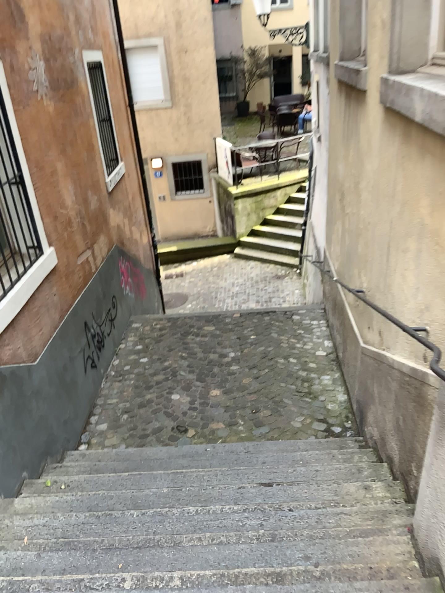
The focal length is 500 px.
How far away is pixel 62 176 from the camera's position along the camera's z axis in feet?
14.0

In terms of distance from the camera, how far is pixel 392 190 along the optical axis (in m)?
2.78

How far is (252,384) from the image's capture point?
185 inches

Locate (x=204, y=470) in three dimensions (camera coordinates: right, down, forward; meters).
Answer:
(-0.12, 1.19, 3.25)

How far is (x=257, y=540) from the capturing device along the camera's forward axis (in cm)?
220

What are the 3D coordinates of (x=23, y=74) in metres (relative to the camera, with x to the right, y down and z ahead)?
(-1.47, -1.60, 3.68)

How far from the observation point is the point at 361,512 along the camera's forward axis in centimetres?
240

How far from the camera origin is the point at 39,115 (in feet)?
13.1

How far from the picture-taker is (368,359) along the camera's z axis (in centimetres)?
343

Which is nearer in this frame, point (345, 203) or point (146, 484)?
point (146, 484)

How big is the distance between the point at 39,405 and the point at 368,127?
2867 millimetres

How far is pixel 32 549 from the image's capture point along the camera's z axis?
7.27 feet

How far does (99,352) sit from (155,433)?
120cm

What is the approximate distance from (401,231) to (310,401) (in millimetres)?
2247

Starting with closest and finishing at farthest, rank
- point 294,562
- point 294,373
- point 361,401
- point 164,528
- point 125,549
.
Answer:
1. point 294,562
2. point 125,549
3. point 164,528
4. point 361,401
5. point 294,373

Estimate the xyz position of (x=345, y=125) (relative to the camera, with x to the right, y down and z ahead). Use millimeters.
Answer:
(1059, -1411, 4234)

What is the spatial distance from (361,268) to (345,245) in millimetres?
780

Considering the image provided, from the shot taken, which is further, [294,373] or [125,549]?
[294,373]

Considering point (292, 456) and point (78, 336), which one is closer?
point (292, 456)

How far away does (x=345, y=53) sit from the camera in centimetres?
439

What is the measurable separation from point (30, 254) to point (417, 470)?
9.40 ft

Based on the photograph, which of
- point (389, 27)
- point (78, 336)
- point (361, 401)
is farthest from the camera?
point (78, 336)

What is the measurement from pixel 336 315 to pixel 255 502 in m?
2.66
